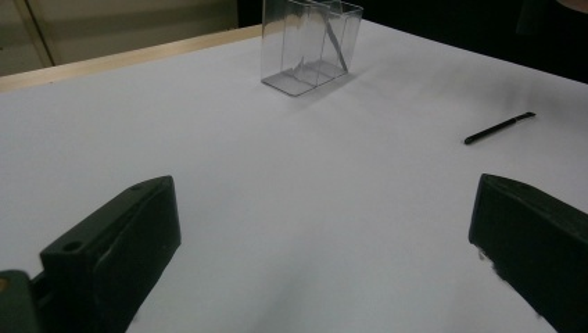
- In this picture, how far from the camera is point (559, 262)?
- 6.3 cm.
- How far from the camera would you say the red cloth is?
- Not visible.
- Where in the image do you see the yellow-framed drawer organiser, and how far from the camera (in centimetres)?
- Not in view.
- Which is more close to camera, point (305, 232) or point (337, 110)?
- Point (305, 232).
